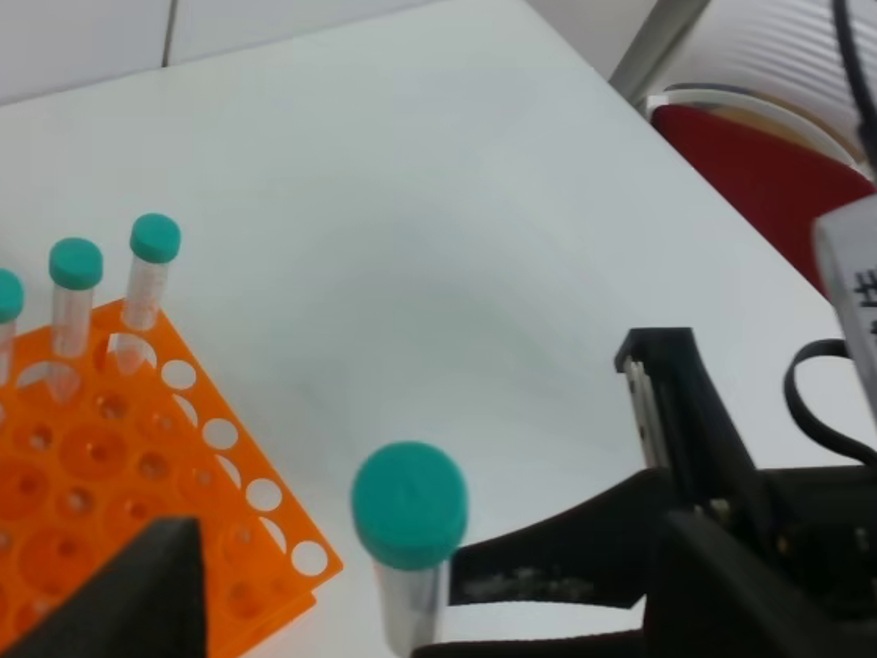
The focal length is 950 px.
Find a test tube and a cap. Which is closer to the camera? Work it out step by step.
Test tube: at (409, 492), depth ≈ 15.9 cm
Cap: at (154, 242), depth ≈ 38.6 cm
Depths: 15.9 < 38.6
Closer to the camera: test tube
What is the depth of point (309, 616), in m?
0.454
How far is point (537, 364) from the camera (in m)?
0.600
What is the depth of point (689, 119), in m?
1.276
